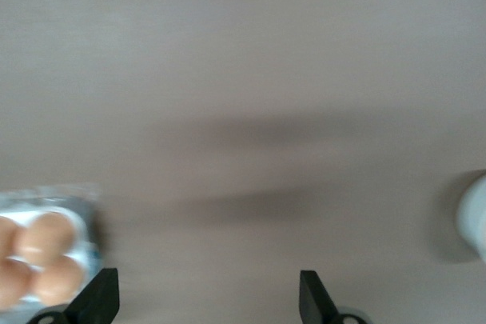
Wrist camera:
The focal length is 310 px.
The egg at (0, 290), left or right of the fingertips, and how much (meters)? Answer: left by 0.192
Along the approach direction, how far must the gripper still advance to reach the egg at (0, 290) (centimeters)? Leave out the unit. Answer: 10.1
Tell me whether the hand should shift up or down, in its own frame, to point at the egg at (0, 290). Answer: down
